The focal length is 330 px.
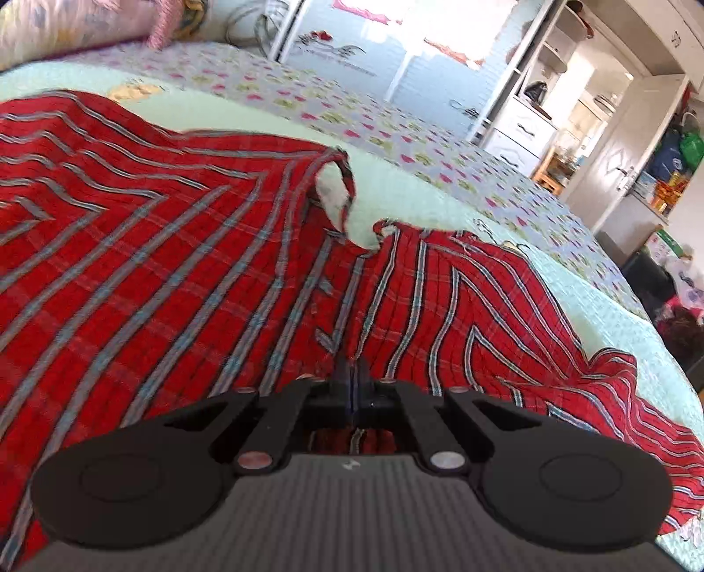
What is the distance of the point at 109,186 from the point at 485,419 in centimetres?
23.6

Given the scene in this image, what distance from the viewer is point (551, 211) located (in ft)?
2.44

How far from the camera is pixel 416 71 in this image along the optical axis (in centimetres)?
152.3

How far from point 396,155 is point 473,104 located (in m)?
1.54

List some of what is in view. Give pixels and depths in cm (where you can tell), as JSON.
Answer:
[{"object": "collar", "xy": [349, 192]}, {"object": "shirt", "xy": [154, 286], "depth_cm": 13.3}]

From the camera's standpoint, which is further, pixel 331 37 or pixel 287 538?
pixel 331 37

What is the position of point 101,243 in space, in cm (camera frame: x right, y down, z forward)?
(-13.3, -2.3, 13.3)

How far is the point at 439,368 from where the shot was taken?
0.18m

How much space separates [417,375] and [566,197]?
285.7 centimetres

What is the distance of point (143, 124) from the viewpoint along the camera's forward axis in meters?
0.21

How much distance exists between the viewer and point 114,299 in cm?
11.7

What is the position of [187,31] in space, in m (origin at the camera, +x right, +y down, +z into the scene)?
(-0.559, -0.849, 0.731)

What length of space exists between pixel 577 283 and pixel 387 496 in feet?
1.66

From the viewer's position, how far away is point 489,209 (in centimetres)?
47.5

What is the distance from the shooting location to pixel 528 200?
0.68 m

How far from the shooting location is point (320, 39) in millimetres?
1451

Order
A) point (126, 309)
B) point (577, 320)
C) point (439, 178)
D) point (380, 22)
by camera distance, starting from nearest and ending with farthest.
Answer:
point (126, 309) → point (577, 320) → point (439, 178) → point (380, 22)

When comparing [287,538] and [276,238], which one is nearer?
[287,538]
